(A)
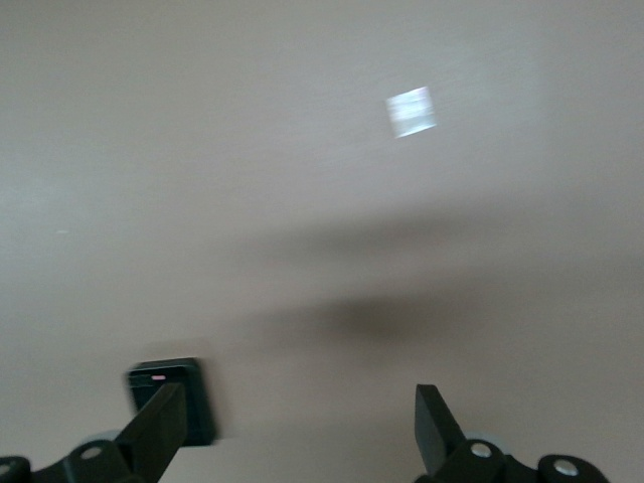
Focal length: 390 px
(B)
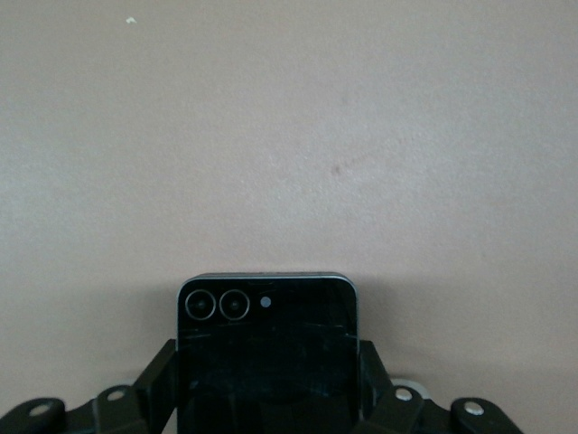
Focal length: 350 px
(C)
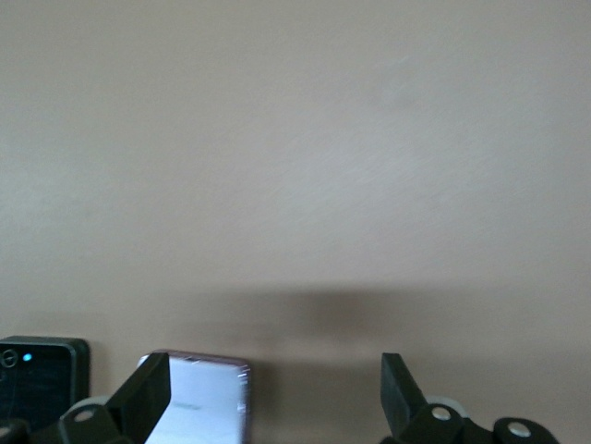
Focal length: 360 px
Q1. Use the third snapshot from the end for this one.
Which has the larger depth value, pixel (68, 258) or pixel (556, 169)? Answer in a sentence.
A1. Looking at pixel (68, 258) and pixel (556, 169), the one further back is pixel (68, 258).

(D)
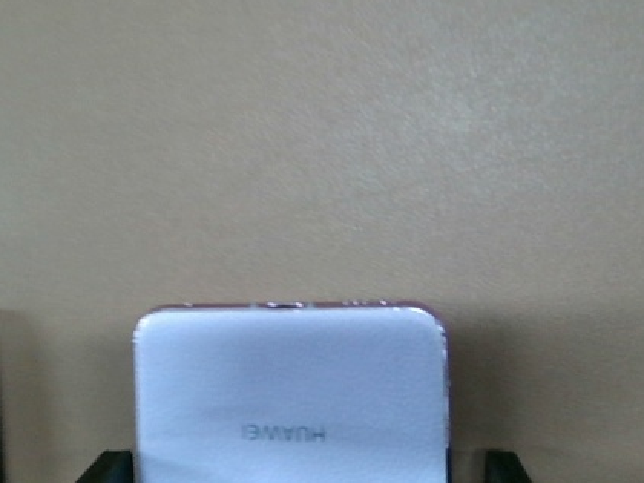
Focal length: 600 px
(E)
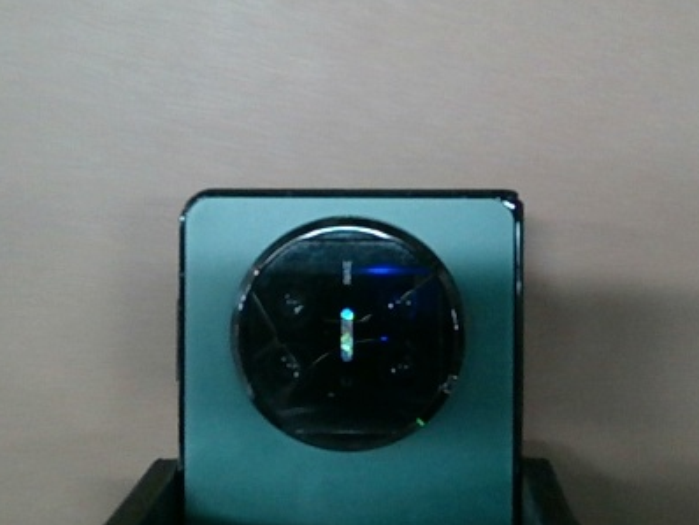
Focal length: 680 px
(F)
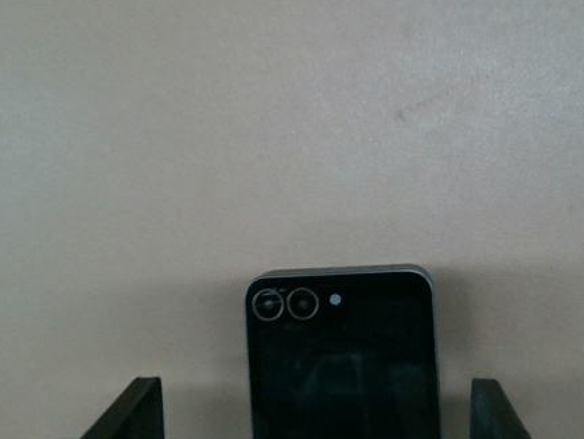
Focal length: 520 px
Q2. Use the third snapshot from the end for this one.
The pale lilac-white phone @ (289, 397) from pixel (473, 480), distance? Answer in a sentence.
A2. distance from the pale lilac-white phone @ (289, 397) to pixel (473, 480) is roughly 5.3 centimetres

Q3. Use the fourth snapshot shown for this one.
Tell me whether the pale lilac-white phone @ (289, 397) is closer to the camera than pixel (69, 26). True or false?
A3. true

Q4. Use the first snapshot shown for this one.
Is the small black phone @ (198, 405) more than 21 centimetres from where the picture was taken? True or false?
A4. true

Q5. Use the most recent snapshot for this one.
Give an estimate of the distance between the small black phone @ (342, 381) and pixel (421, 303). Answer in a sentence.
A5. Going straight from the small black phone @ (342, 381) to pixel (421, 303) covers 3.9 centimetres.

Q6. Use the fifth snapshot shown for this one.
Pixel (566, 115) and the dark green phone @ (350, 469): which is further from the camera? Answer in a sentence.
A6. Of pixel (566, 115) and the dark green phone @ (350, 469), the one farther from the camera is pixel (566, 115).

